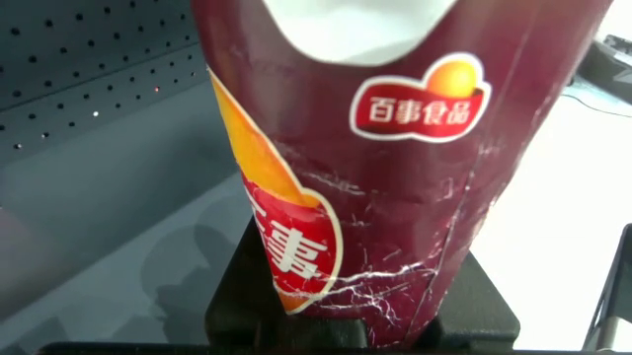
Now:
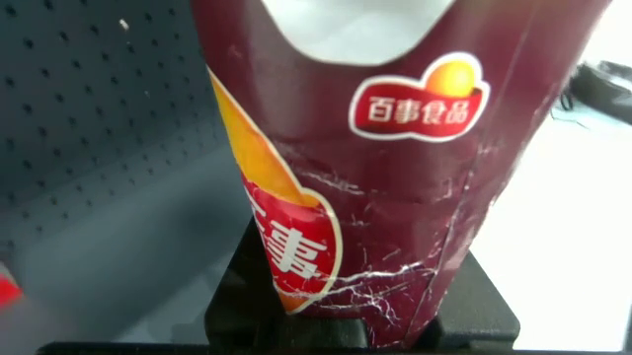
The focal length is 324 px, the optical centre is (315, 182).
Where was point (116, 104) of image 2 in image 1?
[100, 9]
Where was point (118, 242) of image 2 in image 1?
[101, 164]
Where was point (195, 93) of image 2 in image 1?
[189, 14]
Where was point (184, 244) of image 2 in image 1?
[170, 172]
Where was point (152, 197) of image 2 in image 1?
[138, 124]
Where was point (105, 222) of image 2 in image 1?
[86, 143]
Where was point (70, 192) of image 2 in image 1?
[48, 105]
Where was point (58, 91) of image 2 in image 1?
out of view
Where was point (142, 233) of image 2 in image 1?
[126, 157]
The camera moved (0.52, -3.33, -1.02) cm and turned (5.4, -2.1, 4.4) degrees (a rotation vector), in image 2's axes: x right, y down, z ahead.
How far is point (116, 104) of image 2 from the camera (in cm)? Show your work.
In image 1: (100, 9)
Lens distortion: small
Corrected for the turn = (100, 9) rotated by (-5.4, 2.1, -4.4) degrees = (114, 65)
Shift in y = 65 - 104 = -39 px
Pixels from centre = 65 - 182 = -117 px
Depth = (focal length · move down - pixels from centre · move ahead) / shift = (324 · (-3.33) - (-117) · (-1.02)) / (-39) = (-1078.92 - 119.34) / (-39) = -1198.26 / (-39) = 30.7 cm
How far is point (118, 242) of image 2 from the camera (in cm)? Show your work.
In image 1: (101, 164)
Lens distortion: small
Corrected for the turn = (101, 164) rotated by (-5.4, 2.1, -4.4) degrees = (118, 210)
Shift in y = 210 - 242 = -32 px
Pixels from centre = 210 - 182 = 28 px
Depth = (focal length · move down - pixels from centre · move ahead) / shift = (324 · (-3.33) - 28 · (-1.02)) / (-32) = (-1078.92 - (-28.56)) / (-32) = -1050.36 / (-32) = 32.8 cm
